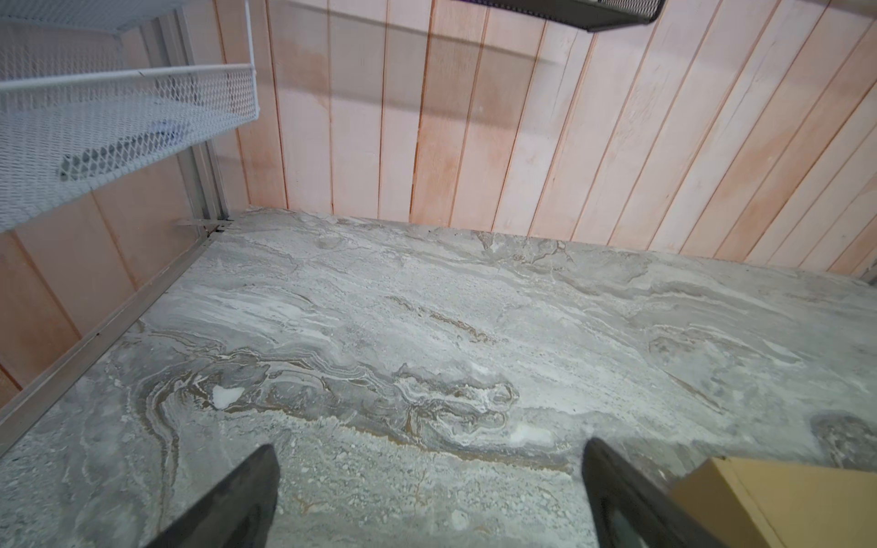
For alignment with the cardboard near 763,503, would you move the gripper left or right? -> right
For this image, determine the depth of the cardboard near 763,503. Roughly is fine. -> 170 mm
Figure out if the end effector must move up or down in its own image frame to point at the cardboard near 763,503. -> down
